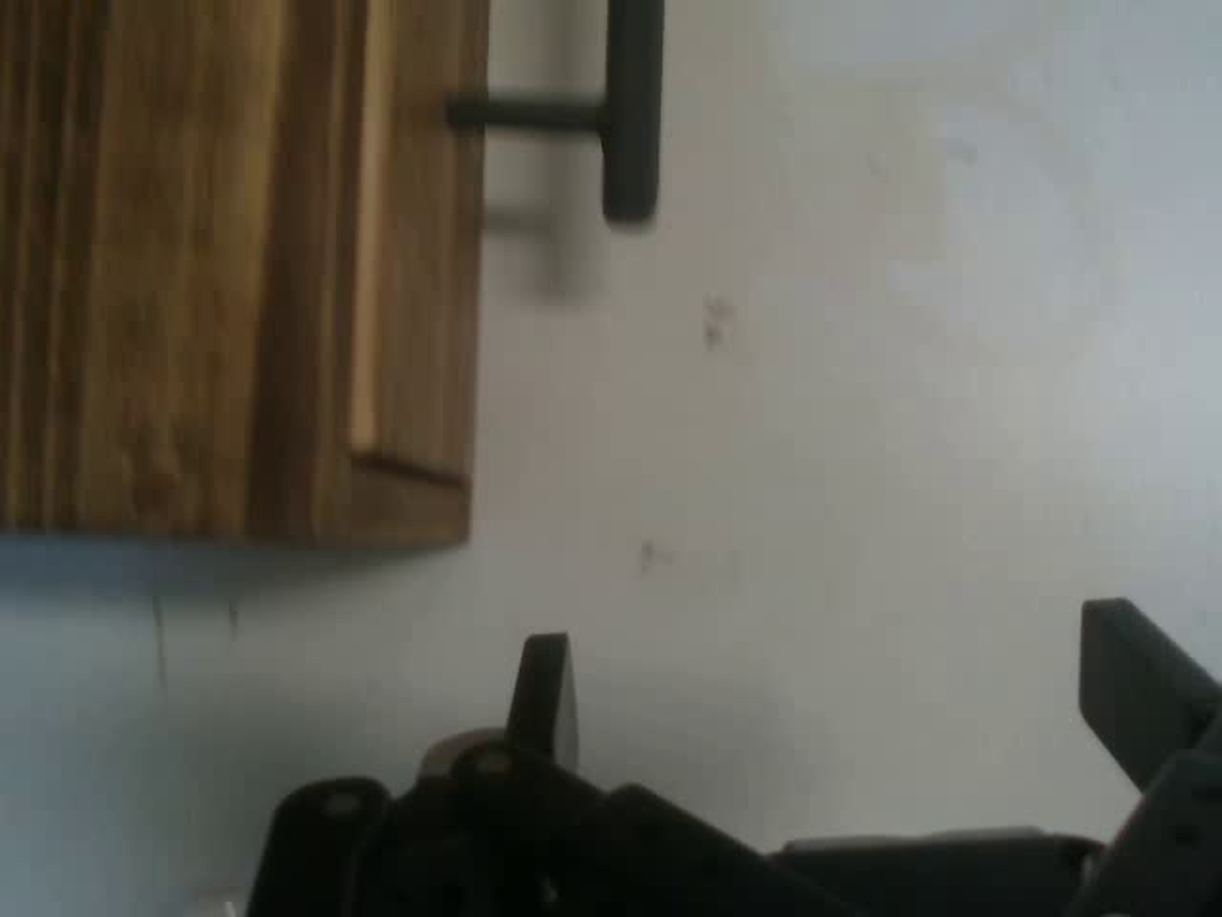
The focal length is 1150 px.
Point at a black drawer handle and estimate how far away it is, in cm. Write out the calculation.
Location: (625, 107)
Edges: (446, 106), (659, 114)
Apparent size = sqrt((659 - 446)^2 + (114 - 106)^2) = 213 px
True size ≈ 5.4 cm
Distance = focal length * true size / apparent size = 1150 * 5.4 / 213 = 29.2 cm
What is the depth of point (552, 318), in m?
0.358
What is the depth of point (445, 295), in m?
0.298
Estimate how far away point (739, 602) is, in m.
0.347
